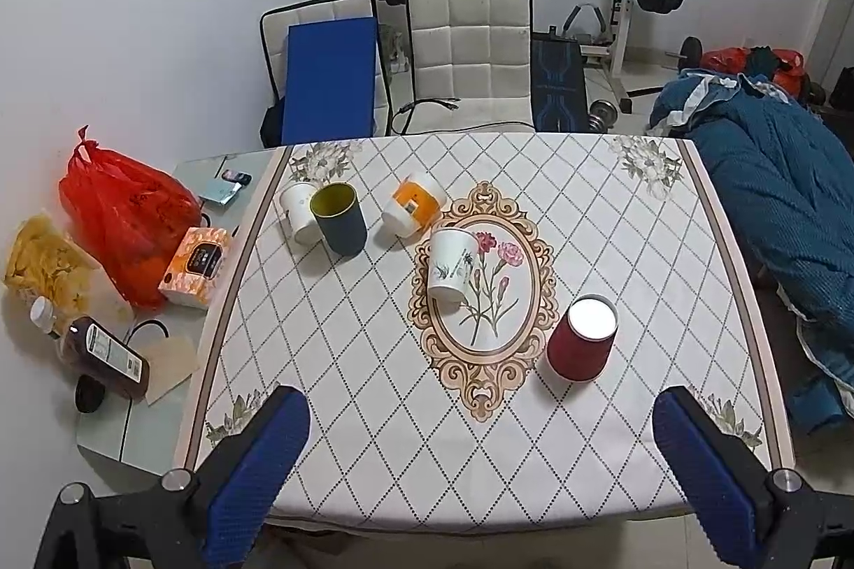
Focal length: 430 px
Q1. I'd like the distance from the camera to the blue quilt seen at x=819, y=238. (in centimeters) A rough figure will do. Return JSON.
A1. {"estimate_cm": 107}

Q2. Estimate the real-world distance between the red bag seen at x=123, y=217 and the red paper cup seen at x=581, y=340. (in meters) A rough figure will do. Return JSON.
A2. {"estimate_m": 0.76}

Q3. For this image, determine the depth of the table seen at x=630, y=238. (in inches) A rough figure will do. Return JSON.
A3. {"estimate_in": 28}

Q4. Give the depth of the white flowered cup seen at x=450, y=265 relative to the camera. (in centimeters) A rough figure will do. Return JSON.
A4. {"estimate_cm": 59}

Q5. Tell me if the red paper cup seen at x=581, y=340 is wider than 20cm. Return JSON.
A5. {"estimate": false}

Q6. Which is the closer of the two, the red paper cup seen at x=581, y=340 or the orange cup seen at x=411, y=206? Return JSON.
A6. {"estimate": "red paper cup"}

